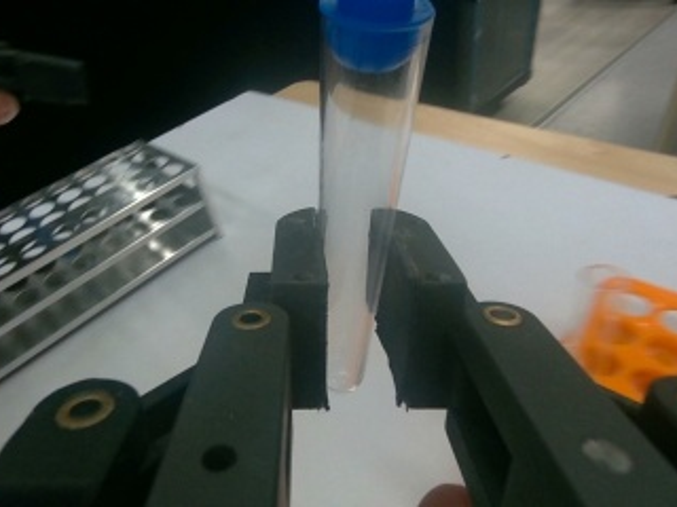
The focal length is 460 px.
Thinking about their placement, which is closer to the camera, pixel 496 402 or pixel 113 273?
pixel 496 402

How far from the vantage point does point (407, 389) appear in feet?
0.279

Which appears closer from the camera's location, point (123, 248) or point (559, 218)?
point (123, 248)

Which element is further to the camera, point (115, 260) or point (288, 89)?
point (288, 89)

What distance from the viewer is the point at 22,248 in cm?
30.7

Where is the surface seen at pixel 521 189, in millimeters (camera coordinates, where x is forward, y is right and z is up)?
(413, 160, 57)

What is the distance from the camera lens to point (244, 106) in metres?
0.633

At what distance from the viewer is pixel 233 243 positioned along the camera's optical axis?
401 mm

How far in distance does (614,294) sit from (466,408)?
0.705ft

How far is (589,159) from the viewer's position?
46.9 centimetres

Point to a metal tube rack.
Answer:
(26,286)

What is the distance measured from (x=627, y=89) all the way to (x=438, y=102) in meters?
0.957

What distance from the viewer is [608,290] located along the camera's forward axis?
25.3 centimetres

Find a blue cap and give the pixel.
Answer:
[375, 39]

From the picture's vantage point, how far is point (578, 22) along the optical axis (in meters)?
2.689

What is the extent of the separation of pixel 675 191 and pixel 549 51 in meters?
2.363

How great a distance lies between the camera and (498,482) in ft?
0.211

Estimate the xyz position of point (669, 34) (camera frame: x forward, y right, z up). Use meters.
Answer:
(2.381, 1.657, 1.100)

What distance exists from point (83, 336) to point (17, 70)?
0.620 feet
